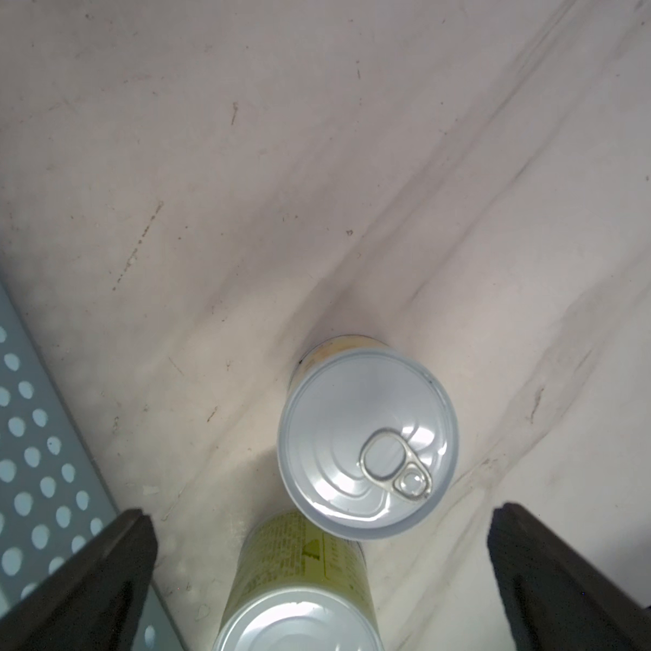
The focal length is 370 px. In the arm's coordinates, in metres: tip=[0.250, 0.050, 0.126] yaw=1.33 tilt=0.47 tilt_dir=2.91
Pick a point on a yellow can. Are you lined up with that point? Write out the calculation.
Yellow can: pixel (301, 598)
Going straight down, the gripper lands at: (321, 449)
Offset right in the picture ≈ -0.008 m
Offset up in the picture ≈ -0.058 m
Picture right, in the arm's axes = (cos(yaw), sin(yaw)) = (cos(1.33), sin(1.33)) = (0.238, 0.971)
Picture up, in the arm's axes = (-sin(yaw), cos(yaw)) = (-0.971, 0.238)
Move = offset right * picture right + offset up * picture up = -0.008 * (0.238, 0.971) + (-0.058) * (-0.971, 0.238) = (0.054, -0.022) m
New position = tip + move = (0.250, 0.050) + (0.054, -0.022) = (0.304, 0.028) m
Distance to move = sqrt(0.054^2 + (-0.022)^2) = 0.058 m
Lined up (within 0.02 m)? 0.058 >= 0.02, so no
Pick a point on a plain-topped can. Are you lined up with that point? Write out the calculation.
Plain-topped can: pixel (370, 428)
Going straight down, the gripper lands at: (321, 449)
Offset right in the picture ≈ 0.020 m
Offset up in the picture ≈ 0.008 m
Picture right, in the arm's axes = (cos(yaw), sin(yaw)) = (cos(1.33), sin(1.33)) = (0.238, 0.971)
Picture up, in the arm's axes = (-sin(yaw), cos(yaw)) = (-0.971, 0.238)
Move = offset right * picture right + offset up * picture up = 0.020 * (0.238, 0.971) + 0.008 * (-0.971, 0.238) = (-0.003, 0.021) m
New position = tip + move = (0.250, 0.050) + (-0.003, 0.021) = (0.247, 0.071) m
Distance to move = sqrt((-0.003)^2 + 0.021^2) = 0.021 m
Lined up (within 0.02 m)? 0.021 >= 0.02, so no
